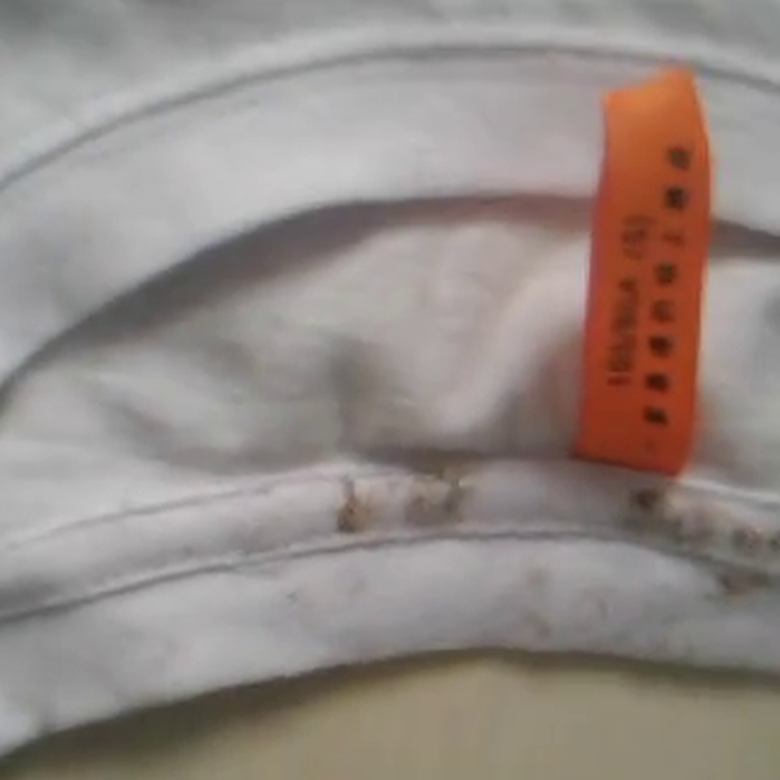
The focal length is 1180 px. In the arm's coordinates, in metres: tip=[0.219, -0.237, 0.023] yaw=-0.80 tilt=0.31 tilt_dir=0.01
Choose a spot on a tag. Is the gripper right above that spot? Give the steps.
Tag: at (650, 271)
Spot straight below the gripper: (323, 651)
Offset right in the picture ≈ 0.033 m
Offset up in the picture ≈ 0.046 m
Picture right, in the arm's axes = (cos(yaw), sin(yaw)) = (cos(-0.80), sin(-0.80)) = (0.697, -0.717)
Picture up, in the arm's axes = (-sin(yaw), cos(yaw)) = (0.717, 0.697)
Move = offset right × picture right + offset up × picture up = 0.033 × (0.697, -0.717) + 0.046 × (0.717, 0.697) = (0.056, 0.008) m
New position = tip + move = (0.219, -0.237) + (0.056, 0.008) = (0.275, -0.229) m
Length of the move = √(0.056² + 0.008²) = 0.057 m
Lined up (within 0.02 m)? 0.057 ≥ 0.02, so no
